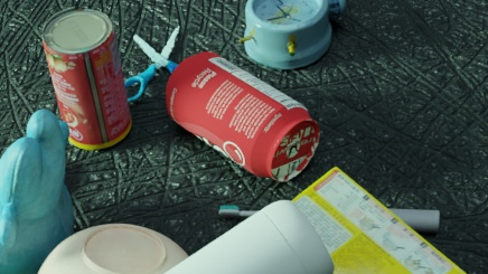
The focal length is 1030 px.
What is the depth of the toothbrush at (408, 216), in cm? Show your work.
Opposite edges: (218, 209), (439, 223)
True size across the line of sight ≈ 19.3 cm
Apparent size = √((439 − 218)² + (223 − 209)²) = 221 px
Depth = focal length × true size ÷ apparent size = 1030 × 19.3 ÷ 221 = 90.0 cm
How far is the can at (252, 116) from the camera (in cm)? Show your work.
Opposite edges: (170, 74), (311, 160)
True size across the line of sight ≈ 15.2 cm
Apparent size = √((311 − 170)² + (160 − 74)²) = 165 px
Depth = focal length × true size ÷ apparent size = 1030 × 15.2 ÷ 165 = 94.9 cm
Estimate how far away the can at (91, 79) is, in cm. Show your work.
Opposite edges: (73, 9), (102, 149)
True size across the line of sight ≈ 13.6 cm
Apparent size = √((102 − 73)² + (149 − 9)²) = 143 px
Depth = focal length × true size ÷ apparent size = 1030 × 13.6 ÷ 143 = 98.0 cm
